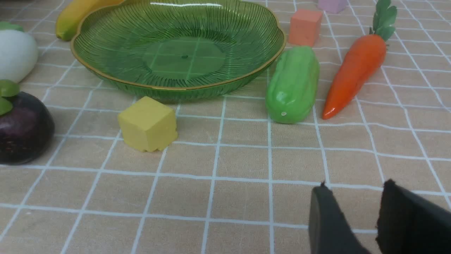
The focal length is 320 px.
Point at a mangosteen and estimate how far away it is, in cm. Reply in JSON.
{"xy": [27, 124], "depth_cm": 25.7}
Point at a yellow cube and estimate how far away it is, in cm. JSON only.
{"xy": [148, 124], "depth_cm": 26.8}
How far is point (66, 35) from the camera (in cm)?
43.1
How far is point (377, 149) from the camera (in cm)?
30.1
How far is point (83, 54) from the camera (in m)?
0.363
